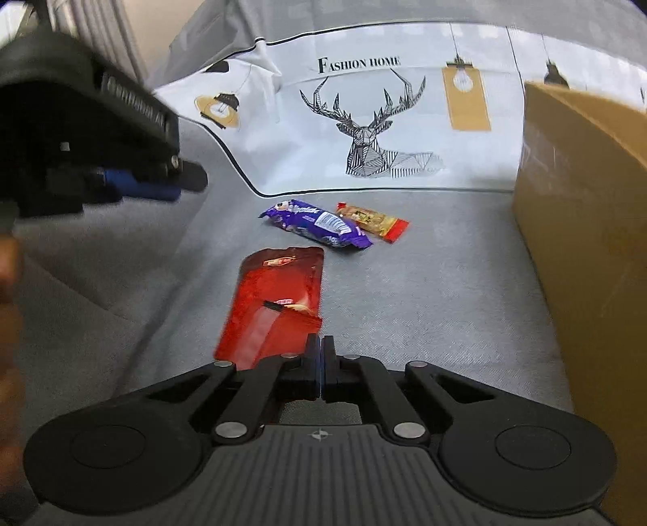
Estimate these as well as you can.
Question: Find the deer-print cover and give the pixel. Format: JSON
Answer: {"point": [364, 134]}

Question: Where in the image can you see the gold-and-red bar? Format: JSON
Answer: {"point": [372, 223]}

